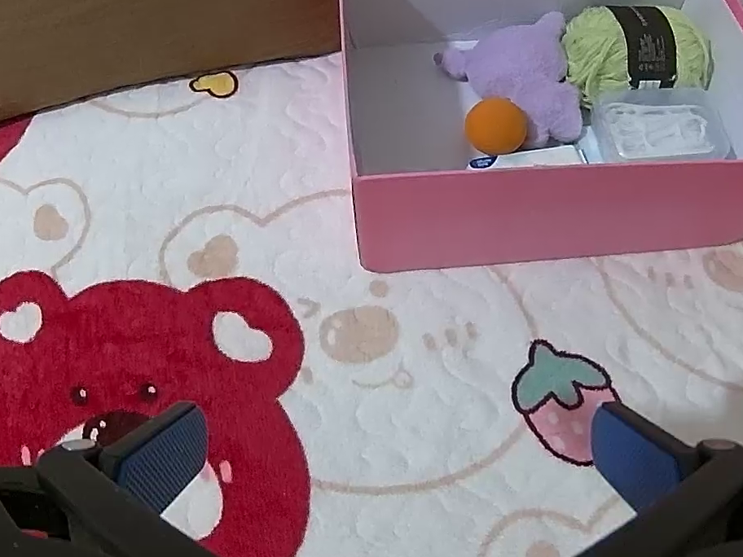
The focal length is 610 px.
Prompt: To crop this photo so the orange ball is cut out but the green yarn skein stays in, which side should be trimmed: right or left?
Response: left

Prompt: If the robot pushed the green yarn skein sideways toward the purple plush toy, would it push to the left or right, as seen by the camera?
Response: left

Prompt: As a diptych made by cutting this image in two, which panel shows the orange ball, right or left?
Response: right

